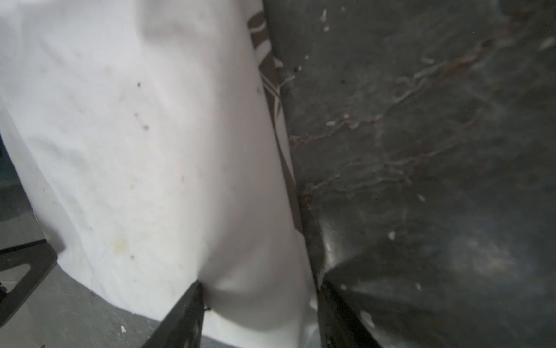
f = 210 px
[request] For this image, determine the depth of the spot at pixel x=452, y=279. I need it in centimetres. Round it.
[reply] 8 centimetres
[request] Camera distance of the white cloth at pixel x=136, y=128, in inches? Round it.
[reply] 3 inches
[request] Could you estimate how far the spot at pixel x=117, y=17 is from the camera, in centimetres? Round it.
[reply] 6 centimetres
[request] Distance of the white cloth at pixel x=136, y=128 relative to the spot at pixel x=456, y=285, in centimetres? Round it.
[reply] 12 centimetres
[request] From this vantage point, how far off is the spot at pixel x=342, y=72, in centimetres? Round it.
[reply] 7 centimetres
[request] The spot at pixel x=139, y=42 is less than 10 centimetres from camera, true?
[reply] yes
